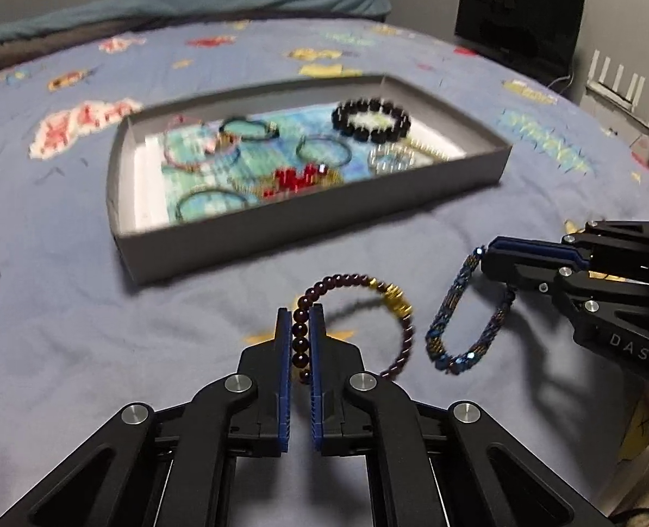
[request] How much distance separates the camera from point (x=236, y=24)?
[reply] Around 81.9cm.
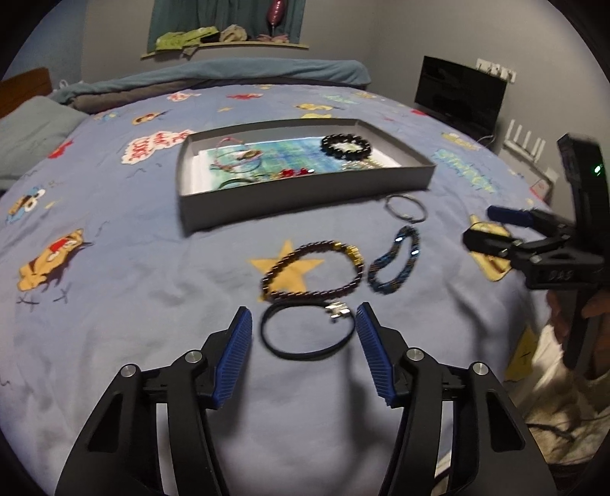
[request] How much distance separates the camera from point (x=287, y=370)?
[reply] Around 12.3cm.
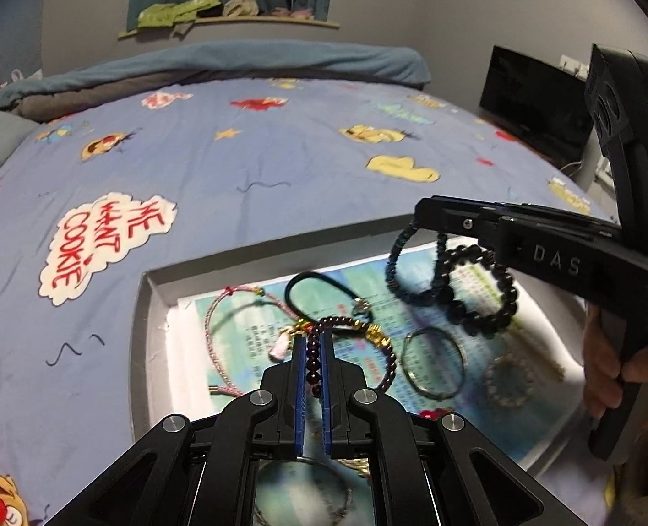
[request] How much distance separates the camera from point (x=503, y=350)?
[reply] Around 16.7cm.
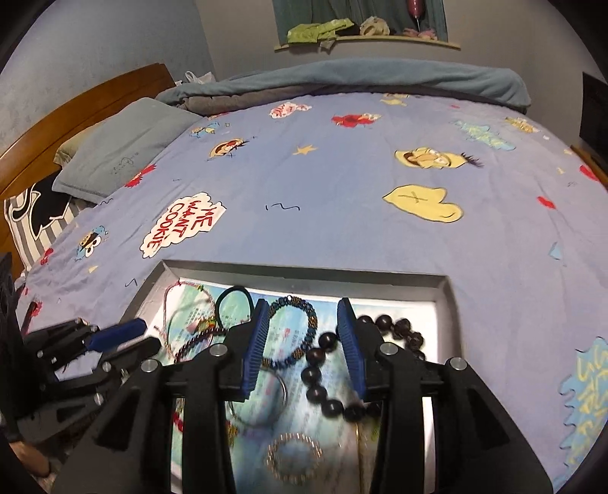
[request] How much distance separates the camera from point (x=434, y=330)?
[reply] Around 14.6cm.
